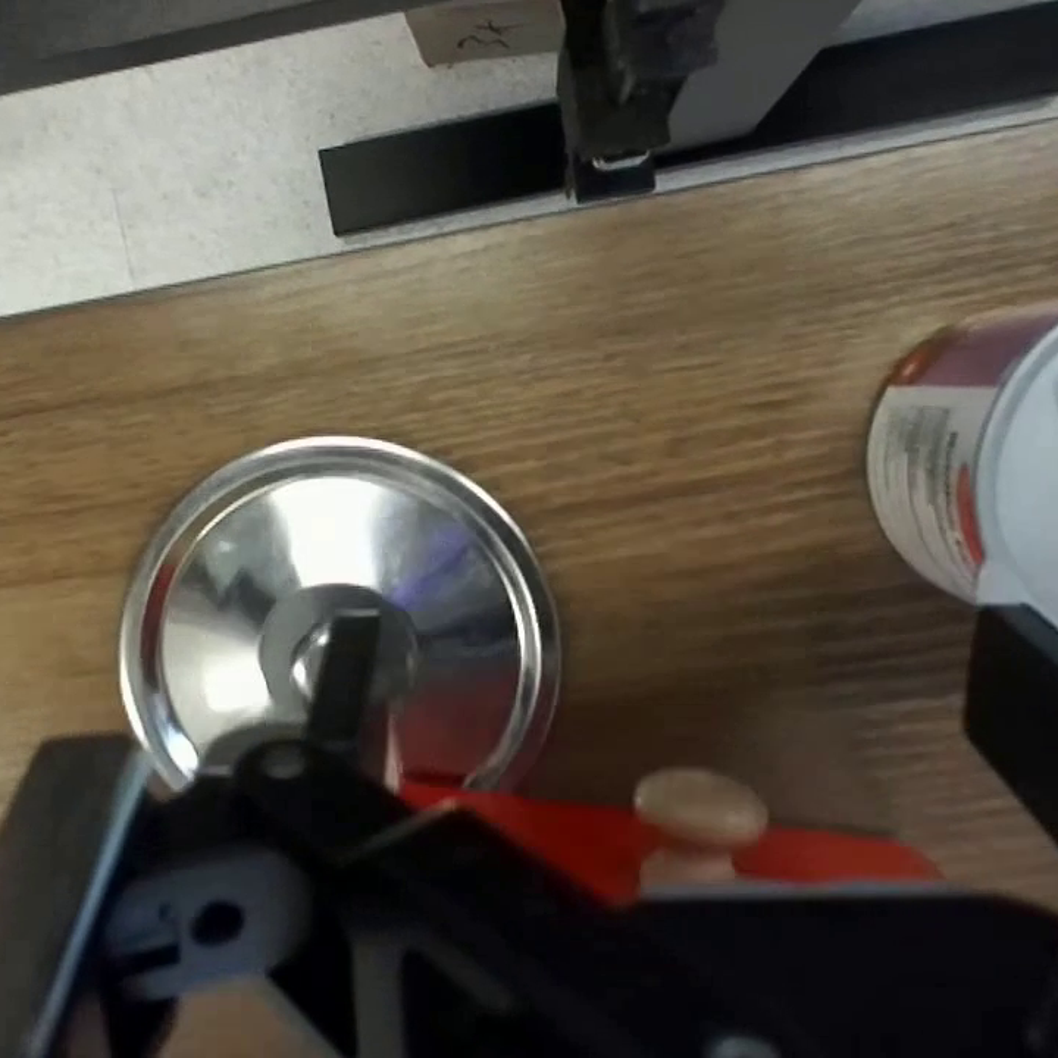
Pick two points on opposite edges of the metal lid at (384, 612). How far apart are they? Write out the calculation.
Real span ~ 10.0 cm
Edge pixels: (124, 612), (553, 612)
Span in pixels = 553 - 124 = 429 px
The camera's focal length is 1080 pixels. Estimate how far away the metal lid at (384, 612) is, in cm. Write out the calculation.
Distance from the camera = focal length * real span / span in pixels = 1080 * 10.0 / 429 = 25.2 cm
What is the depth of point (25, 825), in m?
0.099
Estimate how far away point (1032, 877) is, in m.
0.250
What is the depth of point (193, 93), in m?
0.998
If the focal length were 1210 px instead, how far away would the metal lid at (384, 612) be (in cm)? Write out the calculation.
Distance from the camera = focal length * real span / span in pixels = 1210 * 10.0 / 429 = 28.2 cm
